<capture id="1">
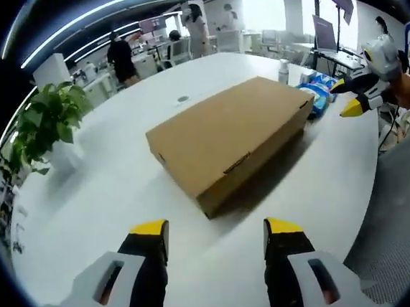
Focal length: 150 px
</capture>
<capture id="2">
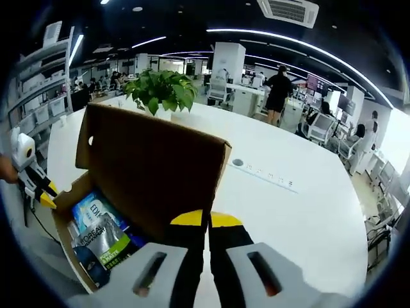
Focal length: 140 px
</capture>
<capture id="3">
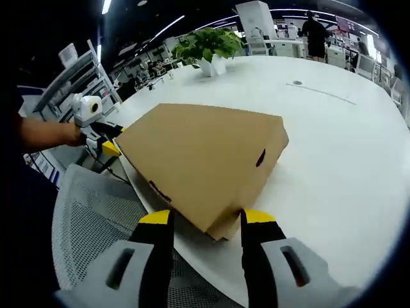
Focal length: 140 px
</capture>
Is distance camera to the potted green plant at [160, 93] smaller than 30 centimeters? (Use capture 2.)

No.

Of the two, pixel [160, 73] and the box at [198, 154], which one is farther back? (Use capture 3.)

Pixel [160, 73].

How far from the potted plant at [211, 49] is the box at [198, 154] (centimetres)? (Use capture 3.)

Approx. 63.0 centimeters.

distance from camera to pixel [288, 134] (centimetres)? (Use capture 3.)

Approx. 23.9 centimeters.

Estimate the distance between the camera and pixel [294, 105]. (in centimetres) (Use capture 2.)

Approx. 229.2 centimeters.

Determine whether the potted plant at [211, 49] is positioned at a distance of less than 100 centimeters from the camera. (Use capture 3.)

Yes.

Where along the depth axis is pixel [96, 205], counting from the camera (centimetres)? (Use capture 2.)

Approx. 21.7 centimeters.

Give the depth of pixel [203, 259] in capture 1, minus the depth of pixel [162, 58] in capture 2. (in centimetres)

-504.6 centimeters.

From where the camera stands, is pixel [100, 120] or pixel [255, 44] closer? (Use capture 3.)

Pixel [100, 120].

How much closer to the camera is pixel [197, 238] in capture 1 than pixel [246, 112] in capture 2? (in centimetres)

274.9 centimeters.

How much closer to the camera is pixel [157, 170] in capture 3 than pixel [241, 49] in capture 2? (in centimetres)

409.5 centimeters.

